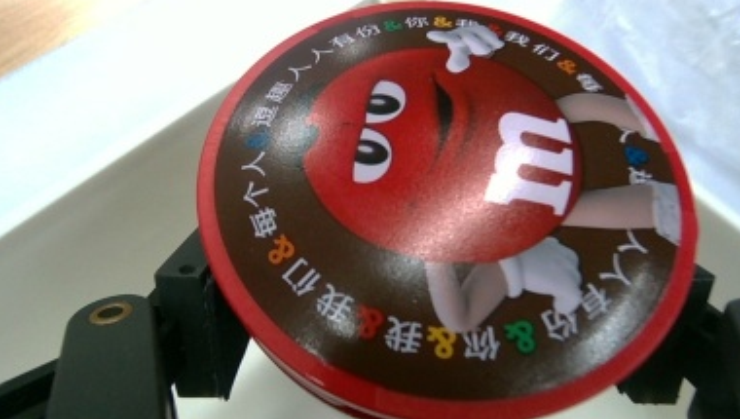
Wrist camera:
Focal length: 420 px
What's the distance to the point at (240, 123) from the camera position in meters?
Approximately 0.08 m.
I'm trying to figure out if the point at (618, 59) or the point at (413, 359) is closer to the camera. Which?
It's the point at (413, 359).
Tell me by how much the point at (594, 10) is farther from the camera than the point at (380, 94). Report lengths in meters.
0.17 m.
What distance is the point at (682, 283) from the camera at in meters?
I'd say 0.07 m.
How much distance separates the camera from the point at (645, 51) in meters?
0.25 m from the camera.
